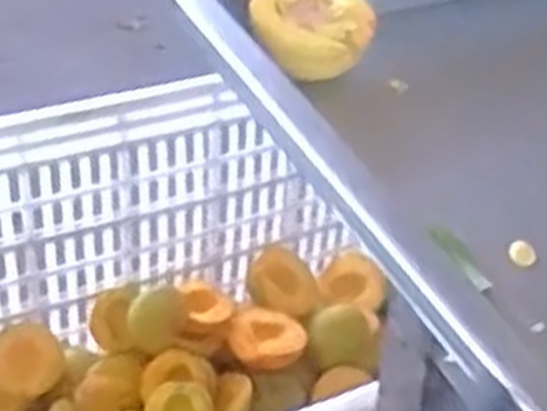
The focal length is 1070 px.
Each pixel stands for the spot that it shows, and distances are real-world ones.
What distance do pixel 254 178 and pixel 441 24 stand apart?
0.26 m

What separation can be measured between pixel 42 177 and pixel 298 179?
9.29 inches

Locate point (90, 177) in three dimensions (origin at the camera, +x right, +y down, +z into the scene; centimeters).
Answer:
(-14.6, -2.3, 86.6)

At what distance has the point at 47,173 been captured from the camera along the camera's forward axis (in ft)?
2.77

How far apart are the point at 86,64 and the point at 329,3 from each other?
810 mm

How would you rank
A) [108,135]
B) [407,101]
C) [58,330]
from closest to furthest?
[407,101] < [108,135] < [58,330]

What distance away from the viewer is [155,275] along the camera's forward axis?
953 mm

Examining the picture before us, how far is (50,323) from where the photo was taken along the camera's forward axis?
930 mm

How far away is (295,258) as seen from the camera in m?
1.00

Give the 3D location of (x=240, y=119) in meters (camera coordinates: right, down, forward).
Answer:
(-0.028, -0.073, 0.905)

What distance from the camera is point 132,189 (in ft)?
2.93

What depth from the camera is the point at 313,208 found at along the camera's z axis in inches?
39.43

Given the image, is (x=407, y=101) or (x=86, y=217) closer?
(x=407, y=101)

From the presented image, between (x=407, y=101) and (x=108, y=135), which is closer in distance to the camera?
(x=407, y=101)

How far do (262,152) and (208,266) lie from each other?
121 millimetres

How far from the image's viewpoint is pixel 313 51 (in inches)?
24.96

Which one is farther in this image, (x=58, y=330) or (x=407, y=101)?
(x=58, y=330)

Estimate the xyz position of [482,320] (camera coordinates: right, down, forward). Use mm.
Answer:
(86, 47, 443)

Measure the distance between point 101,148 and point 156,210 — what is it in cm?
8.6

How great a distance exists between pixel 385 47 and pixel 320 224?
1.040 feet

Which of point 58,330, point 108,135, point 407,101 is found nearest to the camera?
point 407,101

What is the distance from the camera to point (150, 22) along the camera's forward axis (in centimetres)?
146.7

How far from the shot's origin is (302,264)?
1.00m
